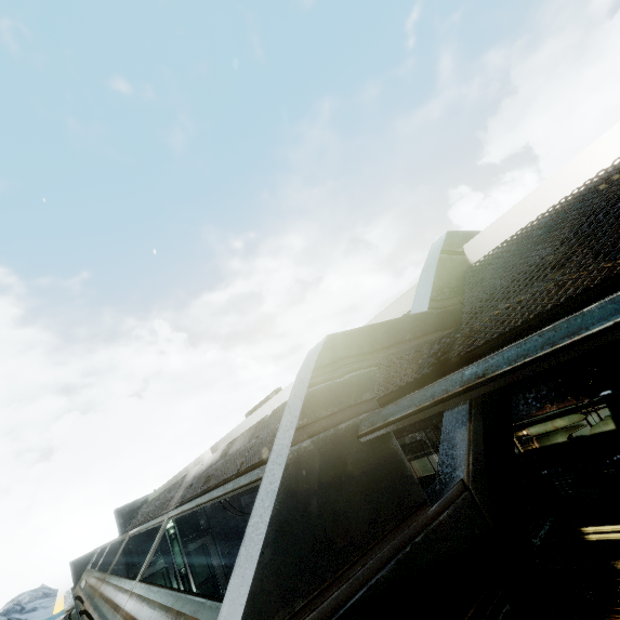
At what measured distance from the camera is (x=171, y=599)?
7.64 feet

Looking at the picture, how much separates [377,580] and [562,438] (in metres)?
8.03

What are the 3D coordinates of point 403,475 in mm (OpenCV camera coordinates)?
(384, 686, 1416)

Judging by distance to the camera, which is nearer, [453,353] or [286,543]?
[286,543]

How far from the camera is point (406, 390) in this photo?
2307 millimetres

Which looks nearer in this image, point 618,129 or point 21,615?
point 618,129

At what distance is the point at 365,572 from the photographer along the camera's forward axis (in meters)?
1.13

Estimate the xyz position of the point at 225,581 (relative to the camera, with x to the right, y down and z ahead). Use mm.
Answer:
(-3855, 12456, 15628)

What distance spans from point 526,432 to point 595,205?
745cm

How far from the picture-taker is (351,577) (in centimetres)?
110

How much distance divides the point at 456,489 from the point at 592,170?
2.22m

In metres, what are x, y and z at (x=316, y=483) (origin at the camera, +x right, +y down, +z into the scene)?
(0.02, 0.61, 1.21)

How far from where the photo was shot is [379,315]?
12.4ft

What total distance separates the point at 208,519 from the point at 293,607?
61.7 feet

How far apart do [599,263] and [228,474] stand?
16.5 ft

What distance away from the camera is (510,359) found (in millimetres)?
945

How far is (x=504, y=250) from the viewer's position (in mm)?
2438

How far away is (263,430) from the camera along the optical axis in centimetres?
501

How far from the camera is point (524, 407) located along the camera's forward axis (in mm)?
7679

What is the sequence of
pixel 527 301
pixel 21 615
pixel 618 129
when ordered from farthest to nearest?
pixel 21 615
pixel 618 129
pixel 527 301

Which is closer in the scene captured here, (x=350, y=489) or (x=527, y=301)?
(x=350, y=489)

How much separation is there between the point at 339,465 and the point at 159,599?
239 cm

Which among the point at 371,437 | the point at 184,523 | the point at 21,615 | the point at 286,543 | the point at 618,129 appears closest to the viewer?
the point at 286,543
